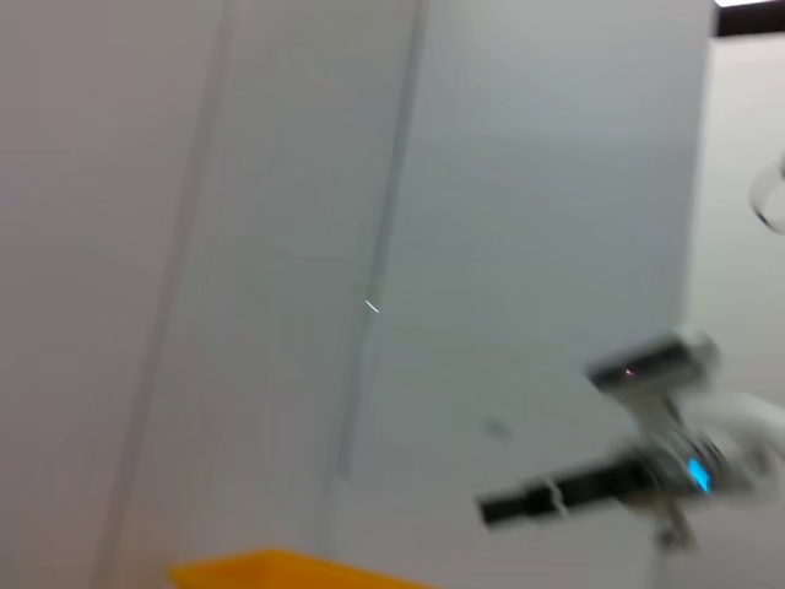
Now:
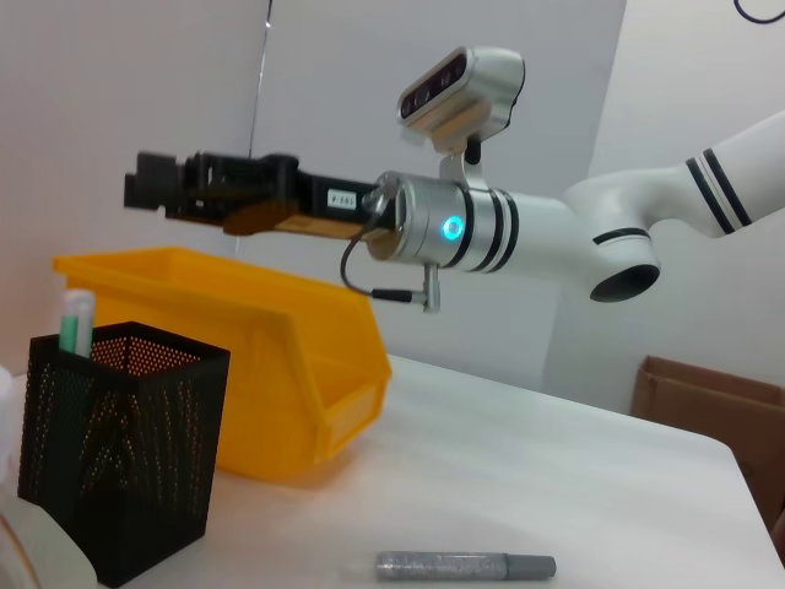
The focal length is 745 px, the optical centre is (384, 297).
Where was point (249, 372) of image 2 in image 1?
out of view
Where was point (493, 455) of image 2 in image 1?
out of view
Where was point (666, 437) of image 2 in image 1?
out of view
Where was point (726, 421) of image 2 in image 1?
out of view
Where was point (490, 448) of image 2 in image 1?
out of view
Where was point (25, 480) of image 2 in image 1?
out of view
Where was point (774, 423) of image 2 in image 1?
out of view
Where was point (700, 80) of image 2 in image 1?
out of view
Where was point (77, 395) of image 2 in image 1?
out of view
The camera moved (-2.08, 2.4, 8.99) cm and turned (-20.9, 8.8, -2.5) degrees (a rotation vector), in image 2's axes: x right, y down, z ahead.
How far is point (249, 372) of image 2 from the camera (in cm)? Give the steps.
Match in image 1: out of view, so can't triangulate
Depth ≈ 47.7 cm
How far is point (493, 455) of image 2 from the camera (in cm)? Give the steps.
Match in image 1: out of view, so can't triangulate
Depth ≈ 62.0 cm
